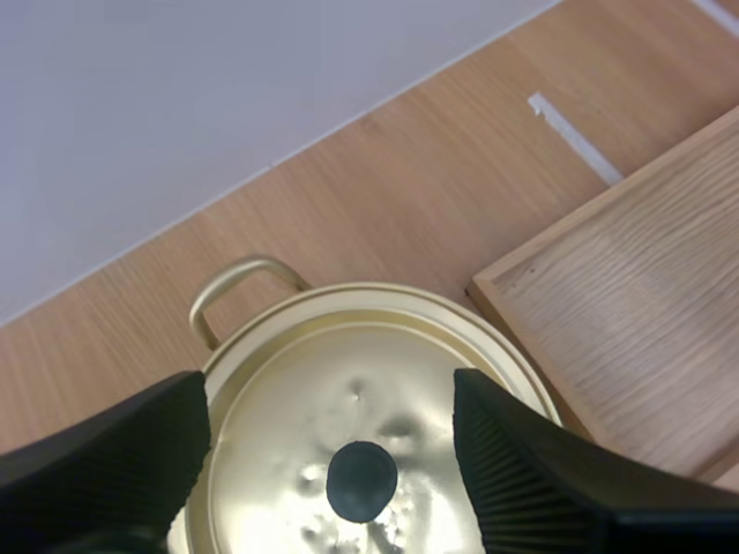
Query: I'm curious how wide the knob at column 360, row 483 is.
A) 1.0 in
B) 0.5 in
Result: A
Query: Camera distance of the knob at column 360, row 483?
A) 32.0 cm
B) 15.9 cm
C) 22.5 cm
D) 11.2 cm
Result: B
